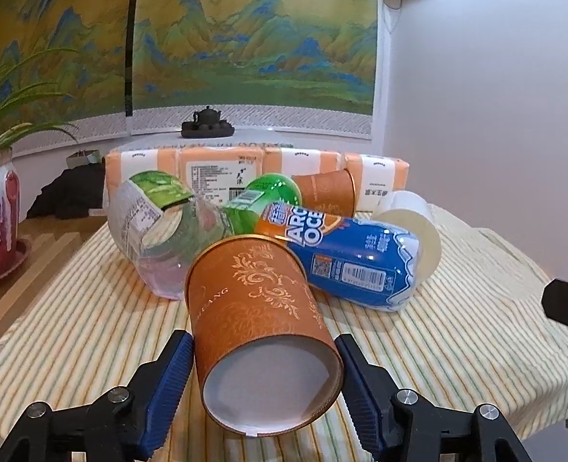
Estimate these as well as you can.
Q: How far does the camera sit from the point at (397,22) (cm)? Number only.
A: 140.8
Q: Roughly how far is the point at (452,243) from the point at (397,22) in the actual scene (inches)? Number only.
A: 69.0
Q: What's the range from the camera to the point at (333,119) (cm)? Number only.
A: 171.7
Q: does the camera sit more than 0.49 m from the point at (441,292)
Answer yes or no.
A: no
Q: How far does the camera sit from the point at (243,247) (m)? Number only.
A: 0.143
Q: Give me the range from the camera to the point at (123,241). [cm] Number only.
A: 20.2
